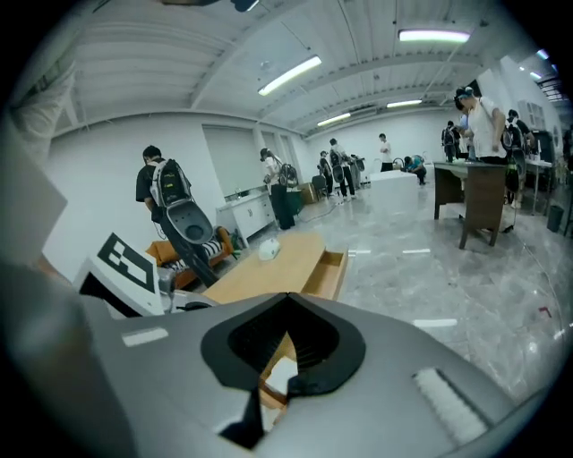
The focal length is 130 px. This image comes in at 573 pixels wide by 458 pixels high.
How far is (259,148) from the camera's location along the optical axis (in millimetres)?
3195

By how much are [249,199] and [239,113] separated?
2117 mm

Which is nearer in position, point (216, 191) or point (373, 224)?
point (373, 224)

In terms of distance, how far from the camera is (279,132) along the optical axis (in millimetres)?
3817

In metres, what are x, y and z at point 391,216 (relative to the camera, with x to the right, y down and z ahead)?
(1.513, -0.174, 1.713)

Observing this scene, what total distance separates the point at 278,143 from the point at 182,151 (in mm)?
2928

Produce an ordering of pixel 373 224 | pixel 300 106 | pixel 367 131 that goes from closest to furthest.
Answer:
pixel 373 224 → pixel 300 106 → pixel 367 131

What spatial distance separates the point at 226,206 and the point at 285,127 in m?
3.51

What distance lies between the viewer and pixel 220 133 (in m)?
2.33

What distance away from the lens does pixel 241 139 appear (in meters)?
2.80

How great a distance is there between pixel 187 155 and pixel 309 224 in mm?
2425

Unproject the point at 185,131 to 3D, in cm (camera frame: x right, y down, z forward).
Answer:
(-175.7, -163.4, 167.3)

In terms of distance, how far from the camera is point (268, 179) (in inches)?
88.95

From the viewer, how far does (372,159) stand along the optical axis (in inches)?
156.69

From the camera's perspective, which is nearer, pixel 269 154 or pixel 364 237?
pixel 364 237

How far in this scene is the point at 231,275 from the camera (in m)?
0.70

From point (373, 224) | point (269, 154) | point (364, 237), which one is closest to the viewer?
point (364, 237)

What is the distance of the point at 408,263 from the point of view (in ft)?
2.87

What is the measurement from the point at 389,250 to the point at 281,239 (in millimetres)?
1032

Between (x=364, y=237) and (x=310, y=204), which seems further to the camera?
(x=310, y=204)

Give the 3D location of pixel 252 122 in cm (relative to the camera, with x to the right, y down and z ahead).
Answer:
(-95.4, -270.2, 290.4)

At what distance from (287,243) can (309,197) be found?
3271mm

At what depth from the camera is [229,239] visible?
173.6cm
